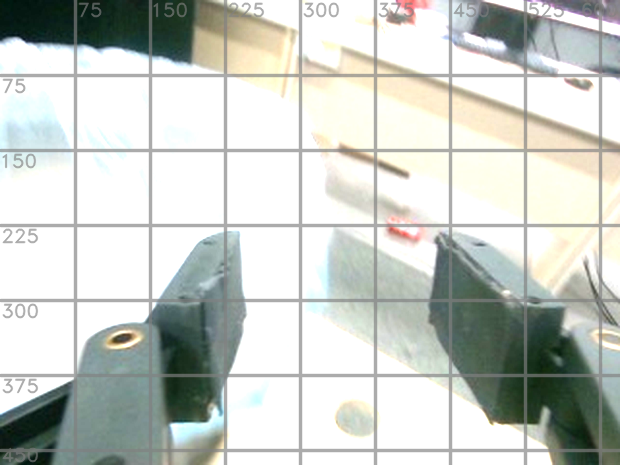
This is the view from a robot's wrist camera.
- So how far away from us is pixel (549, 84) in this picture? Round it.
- 127 centimeters
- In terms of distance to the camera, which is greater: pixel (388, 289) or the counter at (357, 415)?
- pixel (388, 289)
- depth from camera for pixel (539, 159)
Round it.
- 129 centimeters
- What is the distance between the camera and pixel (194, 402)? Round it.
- 7 centimeters
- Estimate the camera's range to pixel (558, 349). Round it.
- 7 centimeters
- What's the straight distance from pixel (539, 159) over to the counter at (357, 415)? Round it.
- 117 centimeters
